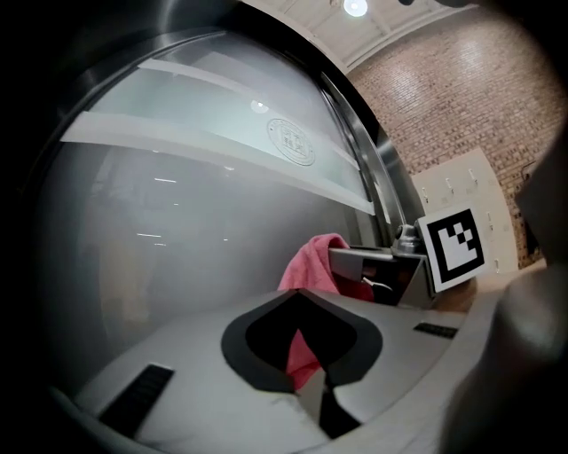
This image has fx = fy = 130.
range to the spot at (358, 260) (inches): 5.6
range to the spot at (371, 261) (inches): 5.2
range to the spot at (322, 239) (inches): 5.9
range to the spot at (178, 294) (inches): 3.5
range to the spot at (289, 115) (inches): 10.9
range to the spot at (293, 176) (inches): 8.7
line length the spot at (358, 260) to the spot at (178, 294) (inches): 7.2
